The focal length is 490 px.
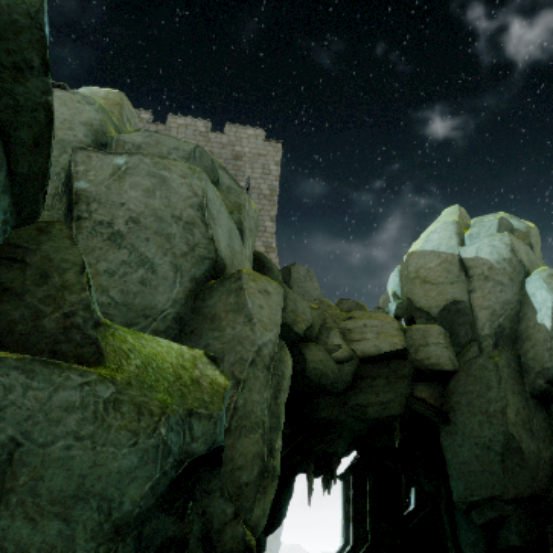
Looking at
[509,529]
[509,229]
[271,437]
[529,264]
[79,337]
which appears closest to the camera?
[79,337]

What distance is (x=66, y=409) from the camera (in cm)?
509

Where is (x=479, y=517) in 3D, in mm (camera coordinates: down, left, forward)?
(10274, -8596, 18859)

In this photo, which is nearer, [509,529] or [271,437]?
[271,437]

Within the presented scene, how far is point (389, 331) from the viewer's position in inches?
856

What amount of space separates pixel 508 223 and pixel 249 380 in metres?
20.8

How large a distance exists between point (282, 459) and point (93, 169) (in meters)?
14.9

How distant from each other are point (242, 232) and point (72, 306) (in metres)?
8.02

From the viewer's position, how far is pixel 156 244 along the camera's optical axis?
1094 cm

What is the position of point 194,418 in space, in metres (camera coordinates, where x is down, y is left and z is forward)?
(1.78, 0.99, 6.14)

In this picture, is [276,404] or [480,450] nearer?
[276,404]

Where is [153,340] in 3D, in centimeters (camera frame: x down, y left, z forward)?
(92, 165, 704)

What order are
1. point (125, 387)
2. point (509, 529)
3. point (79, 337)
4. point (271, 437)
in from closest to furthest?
point (125, 387) < point (79, 337) < point (271, 437) < point (509, 529)

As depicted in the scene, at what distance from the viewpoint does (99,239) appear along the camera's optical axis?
1067cm

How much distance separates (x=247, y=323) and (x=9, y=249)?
463 cm

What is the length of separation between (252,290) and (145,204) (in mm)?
2893

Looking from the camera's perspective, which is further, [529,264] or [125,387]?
[529,264]

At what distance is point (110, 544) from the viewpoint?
502 centimetres

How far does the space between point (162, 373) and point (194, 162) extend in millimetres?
8542

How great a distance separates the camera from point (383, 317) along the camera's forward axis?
22.5m

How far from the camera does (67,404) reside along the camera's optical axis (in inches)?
202

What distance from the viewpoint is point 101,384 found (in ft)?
18.1

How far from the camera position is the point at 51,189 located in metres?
11.8
